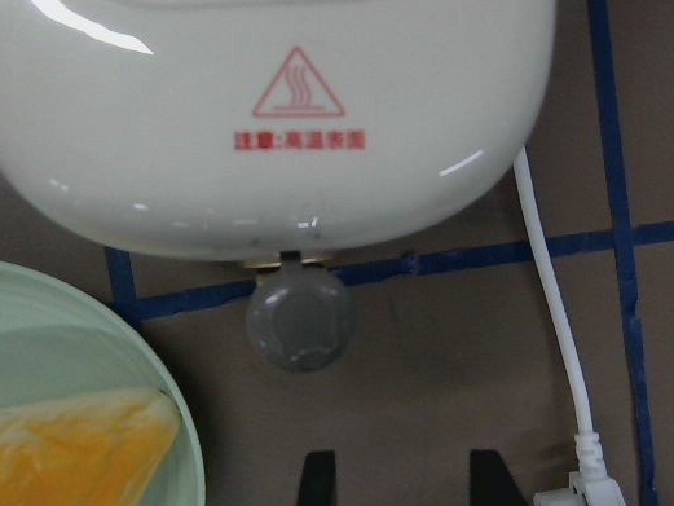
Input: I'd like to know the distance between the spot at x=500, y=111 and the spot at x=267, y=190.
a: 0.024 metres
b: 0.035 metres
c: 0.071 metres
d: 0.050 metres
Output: d
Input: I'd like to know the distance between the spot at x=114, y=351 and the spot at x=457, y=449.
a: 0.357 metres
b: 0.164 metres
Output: b
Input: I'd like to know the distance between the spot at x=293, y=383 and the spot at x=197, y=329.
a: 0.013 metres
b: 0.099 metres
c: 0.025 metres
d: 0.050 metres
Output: d
